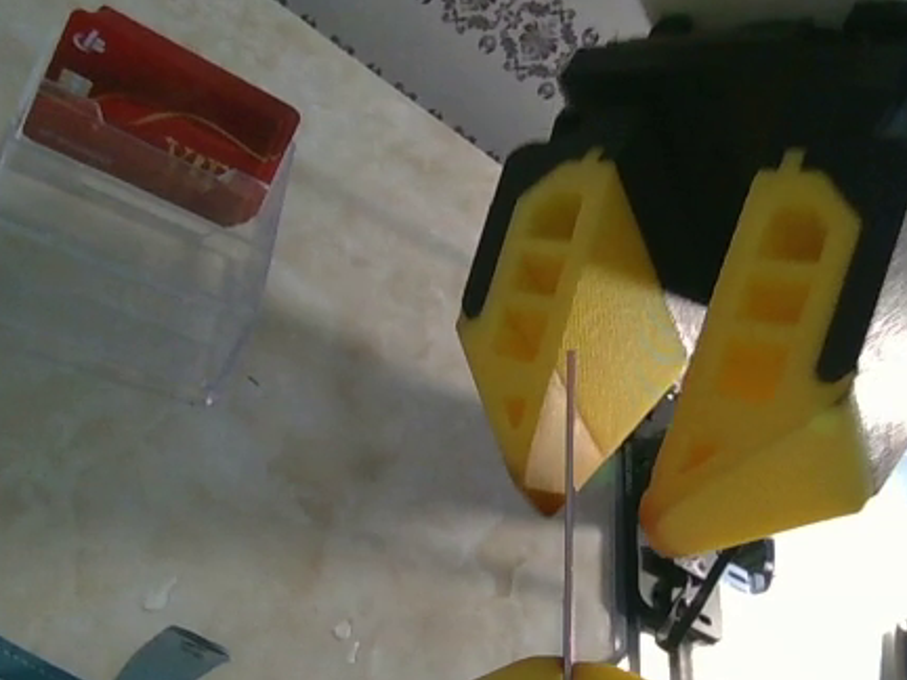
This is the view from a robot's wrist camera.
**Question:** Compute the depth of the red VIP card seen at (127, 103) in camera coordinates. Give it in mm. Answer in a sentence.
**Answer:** The camera sees the red VIP card seen at (127, 103) at a depth of 332 millimeters.

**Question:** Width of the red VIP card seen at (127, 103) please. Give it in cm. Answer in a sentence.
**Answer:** For the red VIP card seen at (127, 103), the width is 6 centimeters.

